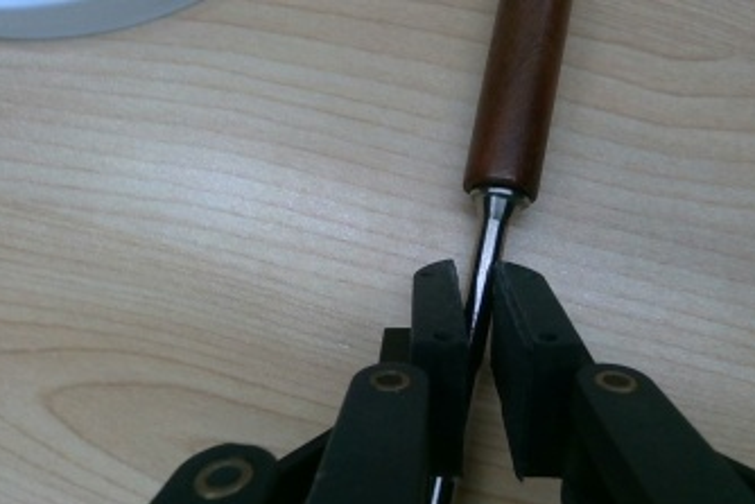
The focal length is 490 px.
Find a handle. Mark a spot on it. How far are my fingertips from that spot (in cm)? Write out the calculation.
Where the fingertips would meet: at (471, 299), depth: about 11.2 cm
Handle: at (518, 89), depth: about 9.2 cm
Forward = object depth - fingertip depth = 9.2 - 11.2 = -2.0 cm
Right of the fingertips: about 0.7 cm
Down from the fingertips: about -4.1 cm
Straight-line distance = sqrt(forward^2 + right^2 + down^2) = sqrt((-2.0)^2 + 0.7^2 + (-4.1)^2) = 4.6 cm
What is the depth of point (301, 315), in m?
0.121
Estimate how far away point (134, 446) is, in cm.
11.8
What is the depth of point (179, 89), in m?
0.130
